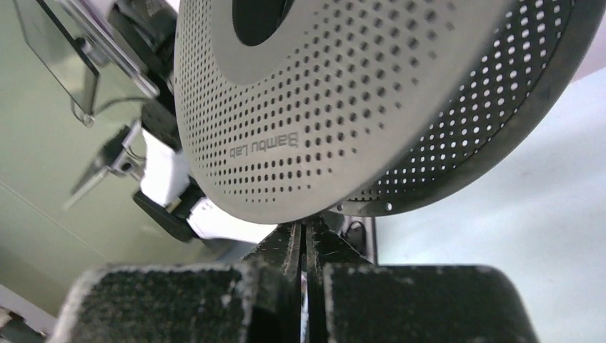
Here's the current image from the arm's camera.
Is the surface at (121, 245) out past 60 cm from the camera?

yes

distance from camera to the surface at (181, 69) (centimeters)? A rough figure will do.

about 19 cm

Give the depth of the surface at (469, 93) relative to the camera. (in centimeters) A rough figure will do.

about 13 cm

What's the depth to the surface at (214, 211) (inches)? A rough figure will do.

about 20 in

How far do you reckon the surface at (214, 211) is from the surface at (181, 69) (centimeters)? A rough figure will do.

about 35 cm

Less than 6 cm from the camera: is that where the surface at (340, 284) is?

yes

